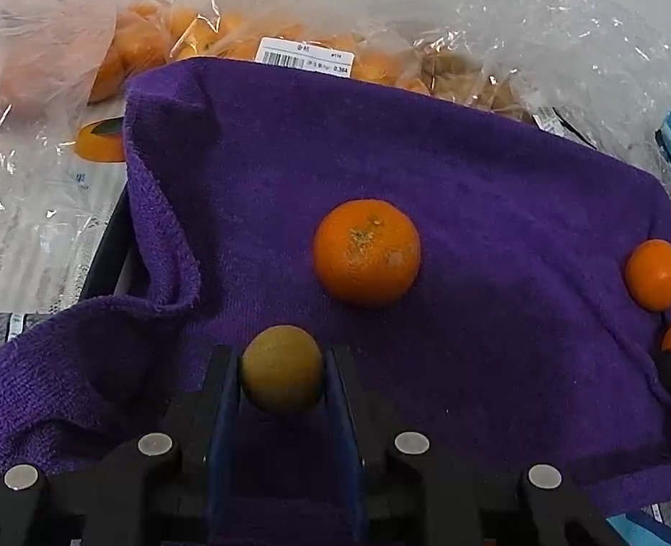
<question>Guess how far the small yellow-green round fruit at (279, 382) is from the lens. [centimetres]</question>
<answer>about 10.7 cm</answer>
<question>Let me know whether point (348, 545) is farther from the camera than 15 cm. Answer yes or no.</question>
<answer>no</answer>
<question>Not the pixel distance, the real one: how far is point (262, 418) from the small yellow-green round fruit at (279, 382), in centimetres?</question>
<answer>about 3.3 cm</answer>
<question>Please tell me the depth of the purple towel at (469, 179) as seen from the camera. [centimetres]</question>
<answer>about 24.2 cm</answer>
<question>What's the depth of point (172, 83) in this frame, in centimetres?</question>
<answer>about 18.2 cm</answer>
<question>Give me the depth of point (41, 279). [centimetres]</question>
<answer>about 14.6 cm</answer>
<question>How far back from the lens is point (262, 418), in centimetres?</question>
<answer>about 13.3 cm</answer>
